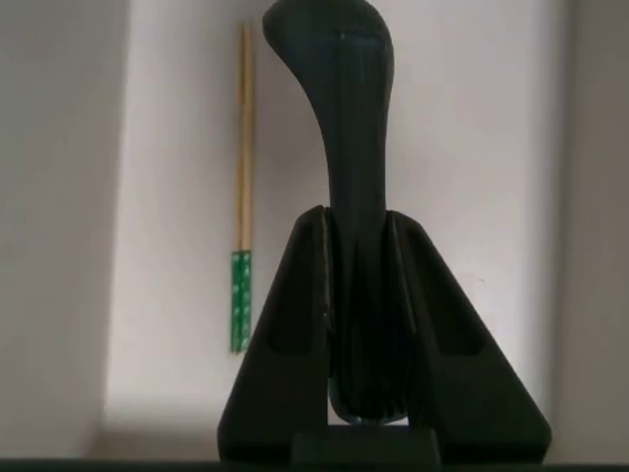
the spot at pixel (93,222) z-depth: 11.3 inches
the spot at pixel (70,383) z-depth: 10.6 inches
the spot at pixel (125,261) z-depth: 12.4 inches
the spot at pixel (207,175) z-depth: 12.8 inches
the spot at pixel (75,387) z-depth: 10.8 inches
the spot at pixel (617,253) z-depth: 9.8 inches
